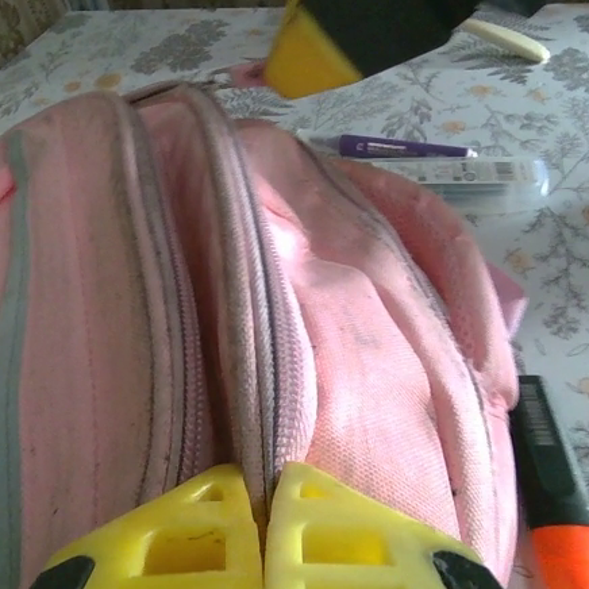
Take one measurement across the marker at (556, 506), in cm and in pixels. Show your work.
Physical size ~ 2.6 cm
Opposite edges: (526, 517), (587, 496)
Apparent size = sqrt((587 - 526)**2 + (517 - 496)**2) = 65 px
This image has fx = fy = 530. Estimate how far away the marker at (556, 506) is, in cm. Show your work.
Distance from the camera = focal length * physical size / apparent size = 530 * 2.6 / 65 = 21.2 cm
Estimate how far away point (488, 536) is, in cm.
10.7
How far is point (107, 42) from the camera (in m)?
0.610
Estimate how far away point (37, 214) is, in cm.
17.4
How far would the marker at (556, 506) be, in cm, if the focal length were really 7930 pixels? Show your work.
Distance from the camera = focal length * physical size / apparent size = 7930 * 2.6 / 65 = 317.2 cm
